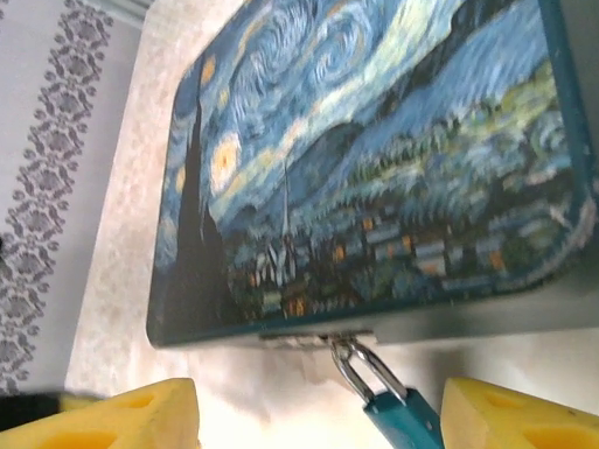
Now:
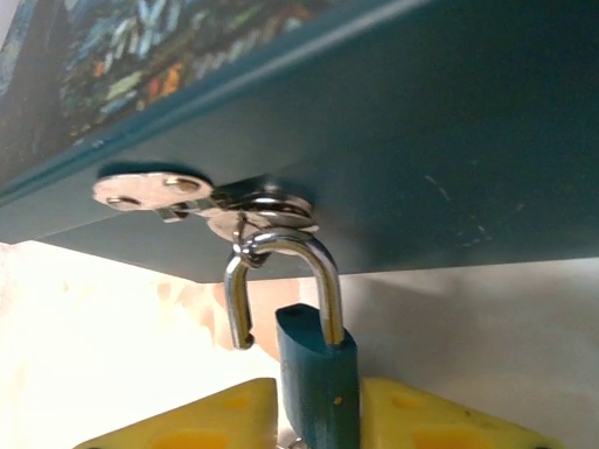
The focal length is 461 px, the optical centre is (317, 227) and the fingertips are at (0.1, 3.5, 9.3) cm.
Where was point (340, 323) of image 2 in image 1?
[401, 387]
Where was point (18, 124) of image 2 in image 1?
[197, 292]
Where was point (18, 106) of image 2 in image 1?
[192, 278]
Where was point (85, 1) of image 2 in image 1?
[228, 223]
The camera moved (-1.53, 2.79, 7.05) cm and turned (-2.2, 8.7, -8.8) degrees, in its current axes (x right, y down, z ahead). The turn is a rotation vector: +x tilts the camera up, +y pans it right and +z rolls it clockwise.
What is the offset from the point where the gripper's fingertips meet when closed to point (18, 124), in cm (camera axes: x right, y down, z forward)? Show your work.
Match in image 1: (197, 292)
Lens distortion: small
With the camera's turn undone = (197, 292) rotated by (2.2, -8.7, 8.8) degrees = (112, 252)
Disparity in y = 252 - 124 = 128 px
Pixels from centre = 252 - 227 = 25 px
Depth = (focal length * move down - pixels from centre * move ahead) / disparity = (461 * 2.79 - 25 * 7.05) / 128 = (1286.19 - 176.25) / 128 = 1109.94 / 128 = 8.7 cm
Right of the camera = (x - centre x) * depth / focal length = (18 - 317) * 8.7 / 461 = -5.6 cm
Down from the camera = (y - centre y) * depth / focal length = (124 - 227) * 8.7 / 461 = -1.9 cm
From the fingertips = (right, down, depth) - fingertips = (-5.6, -1.9, 8.7) - (0.1, 3.5, 9.3) = (-5.7, -5.4, -0.6) cm
Between the fingers? no
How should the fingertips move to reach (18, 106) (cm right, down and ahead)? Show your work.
Match in image 1: (192, 278)
Lens distortion: small
With the camera's turn undone = (192, 278) rotated by (2.2, -8.7, 8.8) degrees = (108, 236)
Disparity in y = 236 - 106 = 130 px
Pixels from centre = 236 - 227 = 9 px
Depth = (focal length * move down - pixels from centre * move ahead) / disparity = (461 * 2.79 - 9 * 7.05) / 130 = (1286.19 - 63.45) / 130 = 1222.74 / 130 = 9.4 cm
Right of the camera = (x - centre x) * depth / focal length = (18 - 317) * 9.4 / 461 = -6.1 cm
Down from the camera = (y - centre y) * depth / focal length = (106 - 227) * 9.4 / 461 = -2.5 cm
From the fingertips = (right, down, depth) - fingertips = (-6.1, -2.5, 9.4) - (0.1, 3.5, 9.3) = (-6.2, -6.0, 0.1) cm
Between the fingers? no
